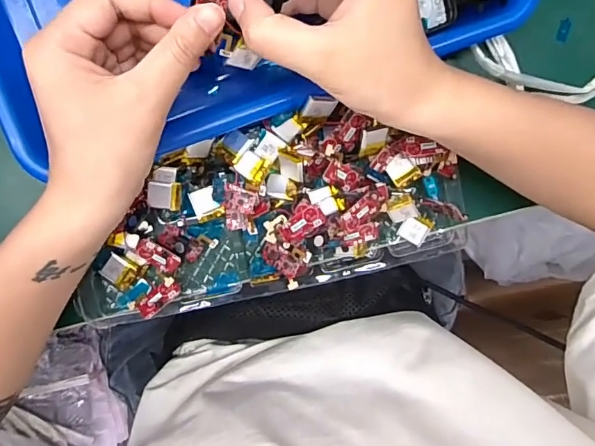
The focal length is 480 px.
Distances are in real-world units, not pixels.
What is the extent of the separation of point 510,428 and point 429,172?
15.6 centimetres

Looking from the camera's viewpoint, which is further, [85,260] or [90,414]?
[90,414]

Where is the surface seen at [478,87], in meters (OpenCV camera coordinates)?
(0.095, -0.071, 0.254)

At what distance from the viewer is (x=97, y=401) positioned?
2.795 feet

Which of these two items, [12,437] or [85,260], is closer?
[85,260]

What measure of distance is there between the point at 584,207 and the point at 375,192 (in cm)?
12.6

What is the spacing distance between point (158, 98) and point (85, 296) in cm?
15.5

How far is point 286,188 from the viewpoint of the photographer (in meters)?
0.31

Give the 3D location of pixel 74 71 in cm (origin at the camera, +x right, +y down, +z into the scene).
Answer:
(-9.8, -6.6, 20.5)

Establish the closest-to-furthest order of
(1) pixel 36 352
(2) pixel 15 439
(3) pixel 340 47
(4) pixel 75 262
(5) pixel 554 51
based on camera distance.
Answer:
(3) pixel 340 47
(4) pixel 75 262
(1) pixel 36 352
(5) pixel 554 51
(2) pixel 15 439

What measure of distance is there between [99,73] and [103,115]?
0.02 meters

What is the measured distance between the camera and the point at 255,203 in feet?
0.96

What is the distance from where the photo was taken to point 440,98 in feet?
0.80

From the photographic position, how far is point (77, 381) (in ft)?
2.78

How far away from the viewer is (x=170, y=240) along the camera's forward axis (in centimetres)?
30.8

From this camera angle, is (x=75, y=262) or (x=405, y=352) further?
(x=405, y=352)

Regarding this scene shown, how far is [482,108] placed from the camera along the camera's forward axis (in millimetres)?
254

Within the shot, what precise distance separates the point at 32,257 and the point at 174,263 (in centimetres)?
8.8

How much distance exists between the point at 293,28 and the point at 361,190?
0.12 meters

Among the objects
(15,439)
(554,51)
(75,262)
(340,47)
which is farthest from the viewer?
(15,439)

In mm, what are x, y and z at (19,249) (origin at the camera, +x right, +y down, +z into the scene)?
(-142, 14, 238)

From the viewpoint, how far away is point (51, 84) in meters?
0.21

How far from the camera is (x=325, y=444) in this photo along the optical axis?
28.6 centimetres
